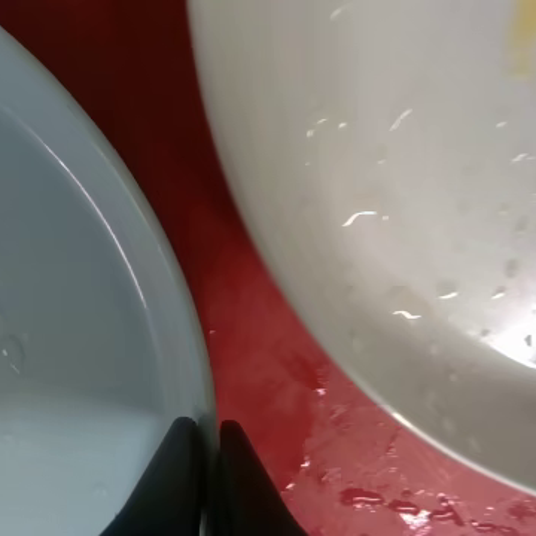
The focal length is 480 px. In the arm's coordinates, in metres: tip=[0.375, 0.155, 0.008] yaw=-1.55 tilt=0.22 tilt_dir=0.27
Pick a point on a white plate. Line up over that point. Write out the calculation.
White plate: at (450, 134)
Where the gripper would land: (208, 412)
Gap right in the picture ≈ 0.043 m
Gap up in the picture ≈ 0.059 m
Picture right, in the arm's axes = (cos(yaw), sin(yaw)) = (cos(-1.55), sin(-1.55)) = (0.021, -1.000)
Picture up, in the arm's axes = (-sin(yaw), cos(yaw)) = (1.000, 0.021)
Move = gap right × picture right + gap up × picture up = 0.043 × (0.021, -1.000) + 0.059 × (1.000, 0.021) = (0.060, -0.042) m
Goal = tip + move = (0.375, 0.155) + (0.060, -0.042) = (0.435, 0.113) m
Distance to move = √(0.060² + (-0.042)²) = 0.073 m
Lined up to begin with (within 0.02 m)? 0.073 ≥ 0.02, so no
